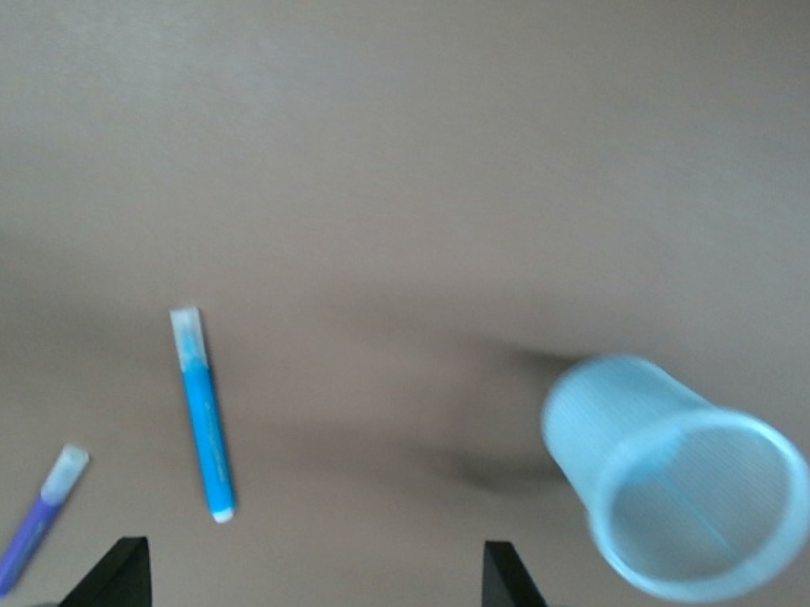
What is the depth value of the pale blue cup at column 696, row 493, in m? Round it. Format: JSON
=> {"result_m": 0.30}
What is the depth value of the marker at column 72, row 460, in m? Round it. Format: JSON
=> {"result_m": 0.35}
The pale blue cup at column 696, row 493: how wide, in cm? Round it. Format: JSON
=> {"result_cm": 8}
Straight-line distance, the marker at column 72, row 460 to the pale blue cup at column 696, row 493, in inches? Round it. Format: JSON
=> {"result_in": 14}
